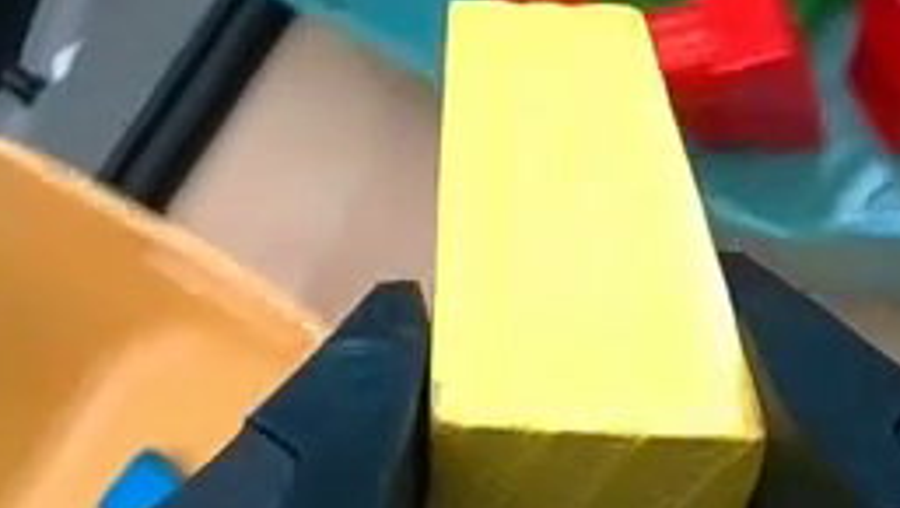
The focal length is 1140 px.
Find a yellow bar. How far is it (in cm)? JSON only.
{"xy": [576, 282], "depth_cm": 9.0}
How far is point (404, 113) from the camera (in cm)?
38.3
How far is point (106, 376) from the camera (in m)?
0.37
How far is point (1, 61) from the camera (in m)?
1.55
